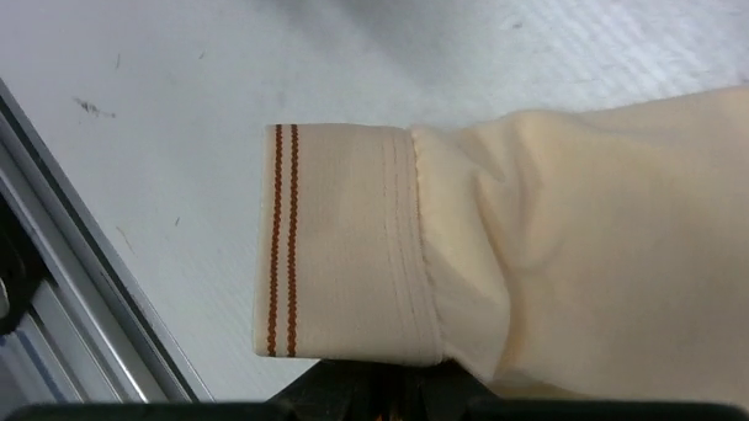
[INFO] measured fingertip distance to the cloth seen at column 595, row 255: 6.4 cm
